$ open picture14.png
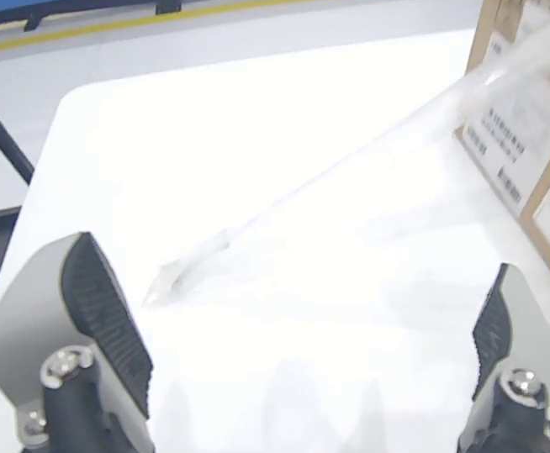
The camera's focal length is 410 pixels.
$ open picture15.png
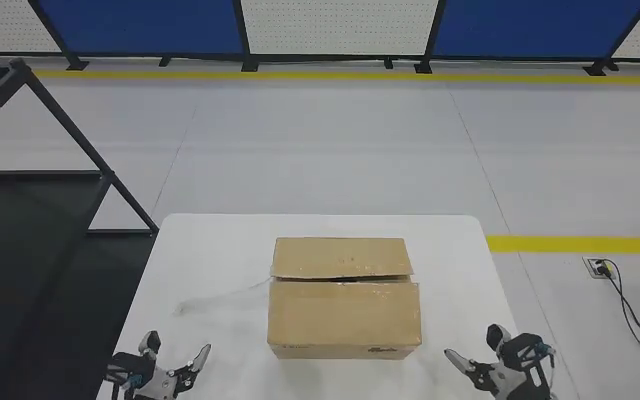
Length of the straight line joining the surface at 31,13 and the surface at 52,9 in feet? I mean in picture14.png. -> 0.4
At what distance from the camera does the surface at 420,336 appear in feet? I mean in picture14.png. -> 0.8
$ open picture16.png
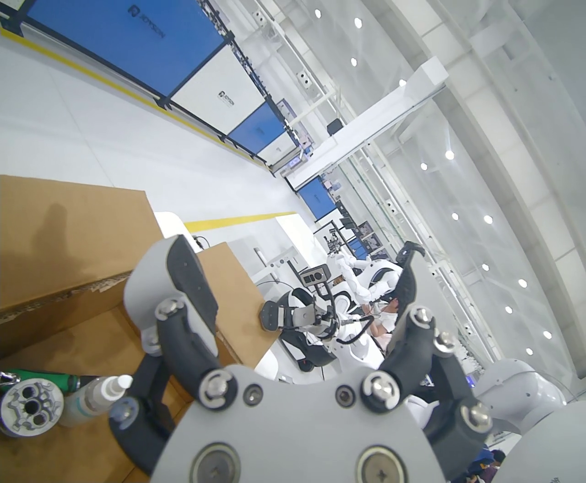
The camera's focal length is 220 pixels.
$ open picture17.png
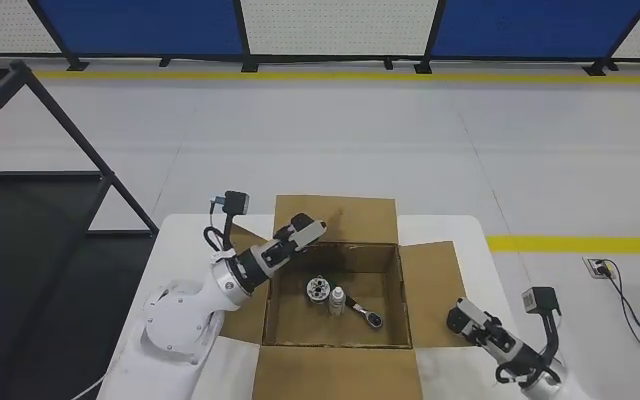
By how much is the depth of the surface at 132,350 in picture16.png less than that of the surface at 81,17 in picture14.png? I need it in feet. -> 6.1
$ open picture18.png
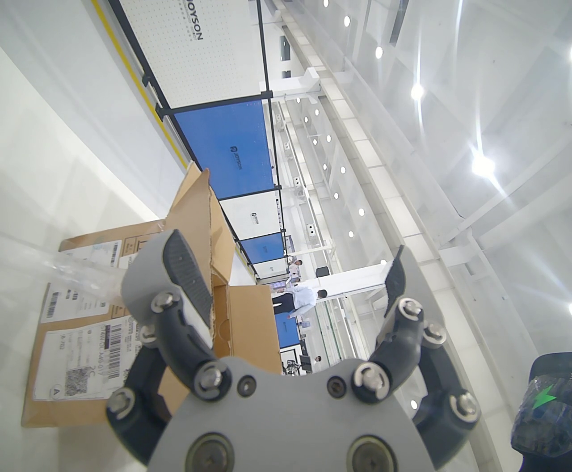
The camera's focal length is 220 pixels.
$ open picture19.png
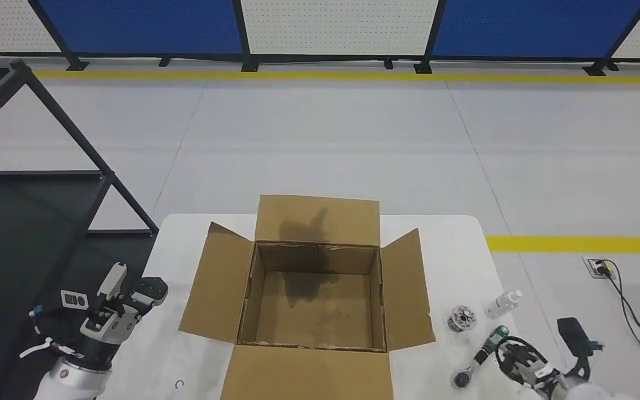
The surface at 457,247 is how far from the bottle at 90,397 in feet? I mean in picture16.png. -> 25.0
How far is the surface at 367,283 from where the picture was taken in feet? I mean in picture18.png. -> 18.6
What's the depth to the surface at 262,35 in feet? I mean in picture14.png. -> 6.4
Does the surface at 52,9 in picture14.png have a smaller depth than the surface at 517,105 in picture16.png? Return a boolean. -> True
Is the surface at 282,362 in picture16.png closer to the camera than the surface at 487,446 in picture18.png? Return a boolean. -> True
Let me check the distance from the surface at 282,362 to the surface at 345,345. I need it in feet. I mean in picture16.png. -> 5.0
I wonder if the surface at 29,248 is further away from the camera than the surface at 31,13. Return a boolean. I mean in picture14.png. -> False
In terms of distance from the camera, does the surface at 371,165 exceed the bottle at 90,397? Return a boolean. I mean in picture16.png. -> True
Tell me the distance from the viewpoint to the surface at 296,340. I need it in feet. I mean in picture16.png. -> 6.0
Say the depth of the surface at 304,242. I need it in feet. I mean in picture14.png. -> 1.0
